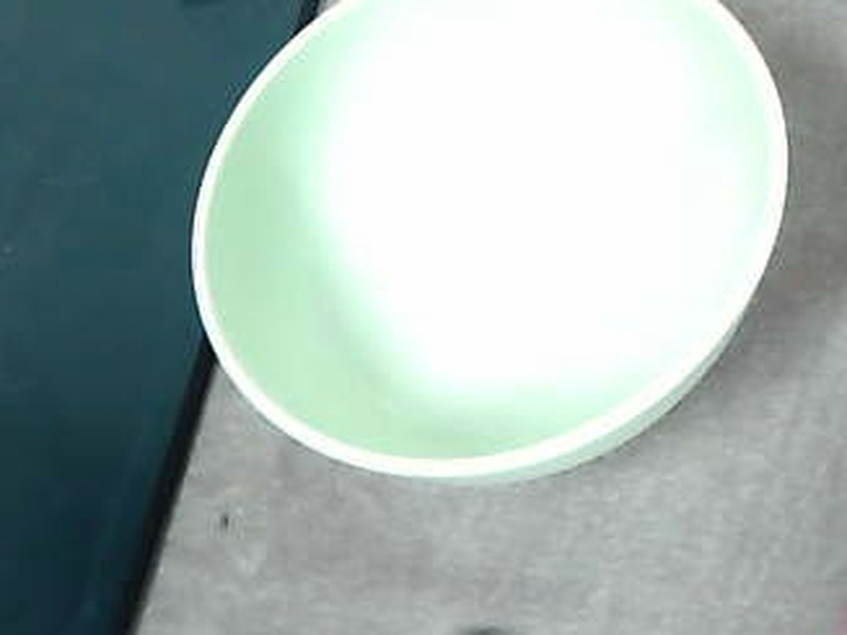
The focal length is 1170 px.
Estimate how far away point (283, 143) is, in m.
0.306
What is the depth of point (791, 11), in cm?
31.9
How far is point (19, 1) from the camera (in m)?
0.411
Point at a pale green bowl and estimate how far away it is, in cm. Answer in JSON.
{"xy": [490, 211], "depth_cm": 32.8}
